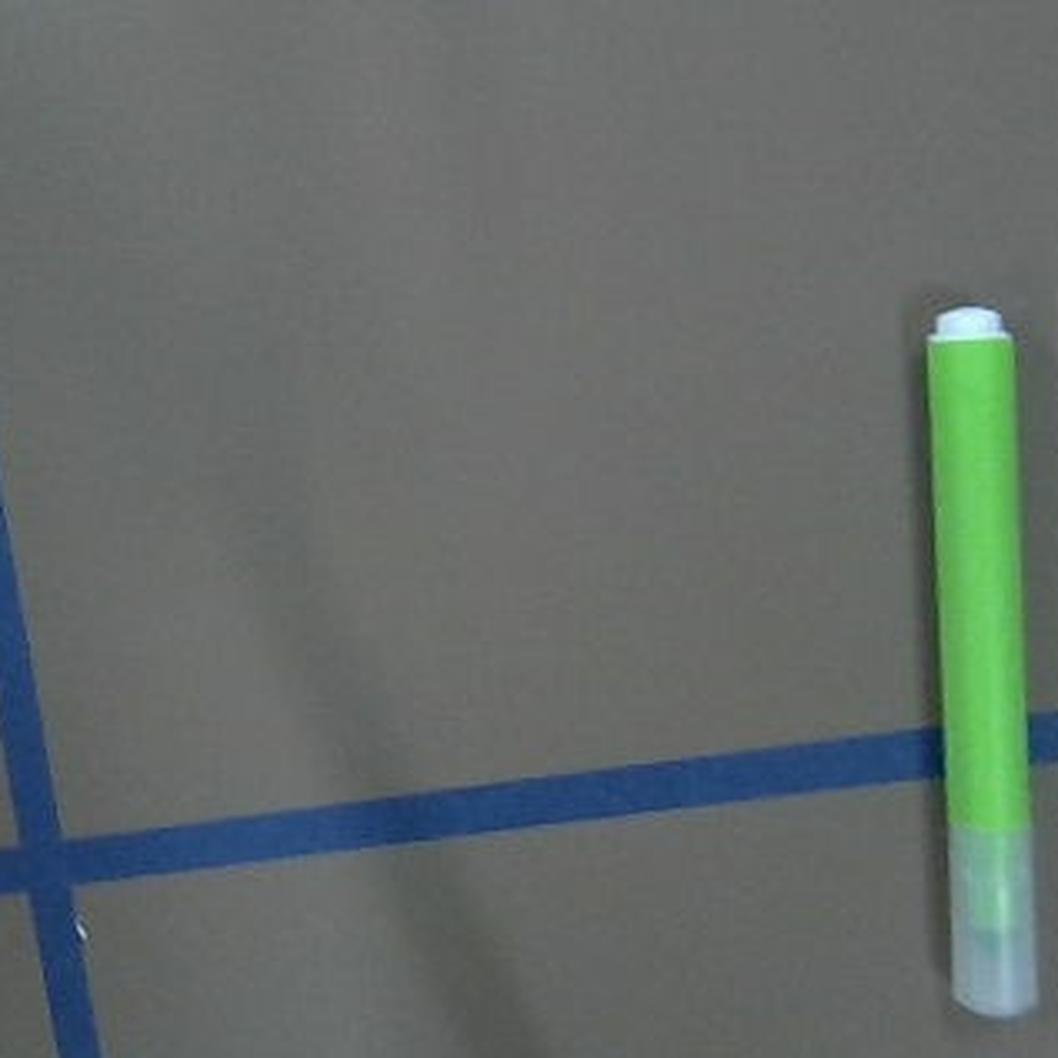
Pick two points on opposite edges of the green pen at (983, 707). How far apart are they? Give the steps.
True size ≈ 13.6 cm
Edges: (969, 308), (994, 1015)
Apparent size = sqrt((994 - 969)^2 + (1015 - 308)^2) = 707 px
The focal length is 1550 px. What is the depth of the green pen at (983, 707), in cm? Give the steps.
Distance = focal length * true size / apparent size = 1550 * 13.6 / 707 = 29.8 cm
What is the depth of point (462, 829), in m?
0.318
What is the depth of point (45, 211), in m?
0.325
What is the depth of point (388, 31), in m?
0.312
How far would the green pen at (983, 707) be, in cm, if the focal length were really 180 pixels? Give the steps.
Distance = focal length * true size / apparent size = 180 * 13.6 / 707 = 3.5 cm
